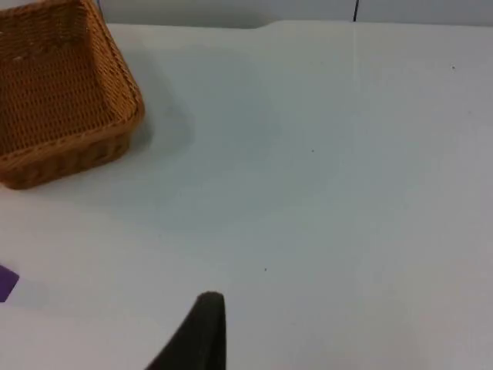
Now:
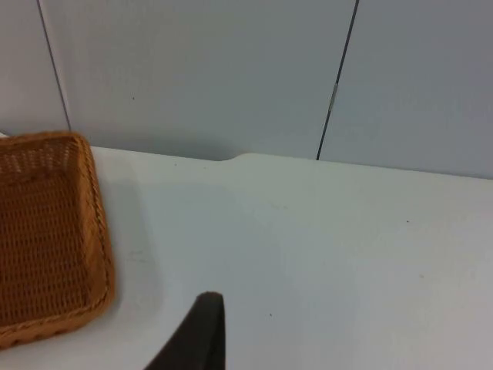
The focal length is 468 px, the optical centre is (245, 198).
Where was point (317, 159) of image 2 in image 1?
[355, 21]
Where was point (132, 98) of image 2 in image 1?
out of view
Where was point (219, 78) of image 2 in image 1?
out of view
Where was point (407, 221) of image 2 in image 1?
[453, 67]
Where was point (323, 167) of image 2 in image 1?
[360, 28]
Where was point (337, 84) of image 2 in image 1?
out of view
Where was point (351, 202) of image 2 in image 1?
[392, 55]
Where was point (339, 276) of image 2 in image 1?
[382, 116]
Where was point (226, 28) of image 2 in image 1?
out of view
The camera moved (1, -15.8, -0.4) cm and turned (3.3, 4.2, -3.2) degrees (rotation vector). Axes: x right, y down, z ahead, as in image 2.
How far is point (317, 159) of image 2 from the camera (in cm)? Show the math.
Same point in image 1: (355, 21)
Lens distortion: small
With the camera's turn undone = (355, 21) rotated by (-3.3, -4.2, 3.2) degrees = (326, 59)
Disparity in y = 59 - 159 = -100 px
Pixels from centre = 59 - 198 = -139 px
Depth = (focal length · move down - pixels from centre · move ahead) / disparity = (468 · (-15.8) - (-139) · (-0.4)) / (-100) = (-7394.4 - 55.6) / (-100) = -7450 / (-100) = 74.5 cm
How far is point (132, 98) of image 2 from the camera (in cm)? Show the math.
Same point in image 1: out of view, so can't triangulate
Estimated depth ≈ 69.2 cm
